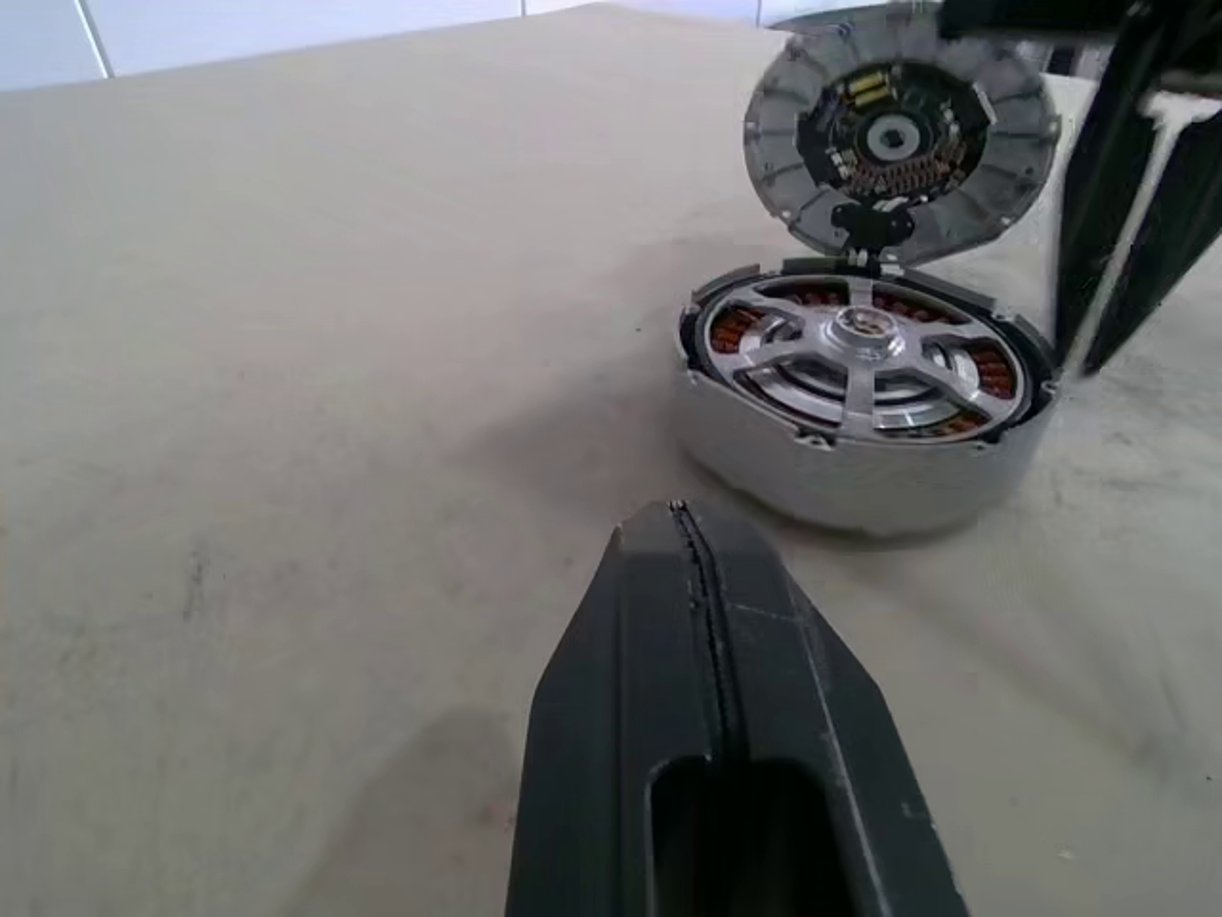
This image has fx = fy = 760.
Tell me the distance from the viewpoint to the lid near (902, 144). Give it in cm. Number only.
18.9
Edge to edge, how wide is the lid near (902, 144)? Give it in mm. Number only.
75
